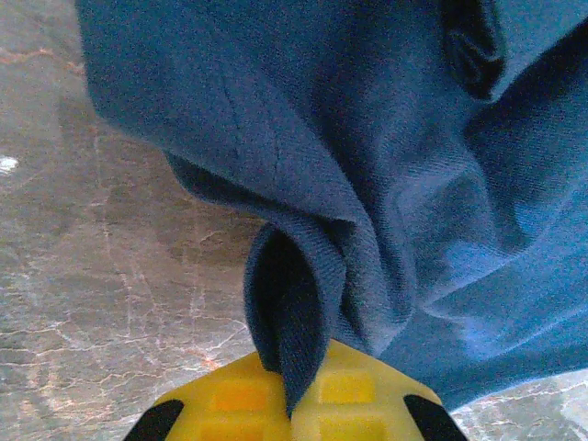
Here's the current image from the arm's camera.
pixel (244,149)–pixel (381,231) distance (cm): 4.3
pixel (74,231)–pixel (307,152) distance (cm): 6.0
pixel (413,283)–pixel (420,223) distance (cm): 1.7
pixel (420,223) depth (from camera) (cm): 10.5
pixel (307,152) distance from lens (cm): 7.7
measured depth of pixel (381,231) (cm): 9.4
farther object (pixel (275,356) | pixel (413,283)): pixel (413,283)
